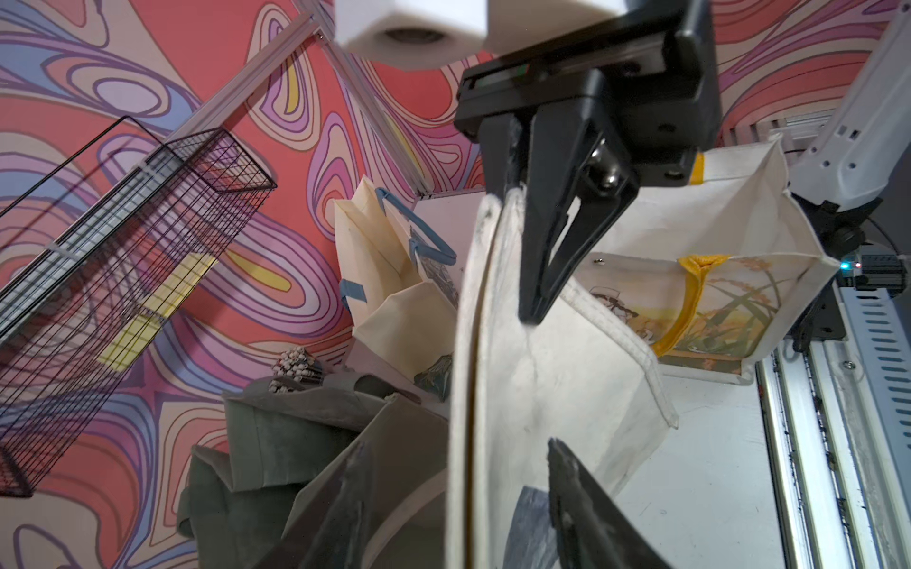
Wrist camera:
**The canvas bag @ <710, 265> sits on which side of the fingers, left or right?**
Right

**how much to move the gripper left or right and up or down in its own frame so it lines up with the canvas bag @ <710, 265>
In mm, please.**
Right 215 millimeters, down 24 millimeters

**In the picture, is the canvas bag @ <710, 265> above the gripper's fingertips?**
Yes

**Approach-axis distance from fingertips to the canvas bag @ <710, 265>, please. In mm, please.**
184 millimeters

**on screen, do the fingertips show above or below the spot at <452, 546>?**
Above

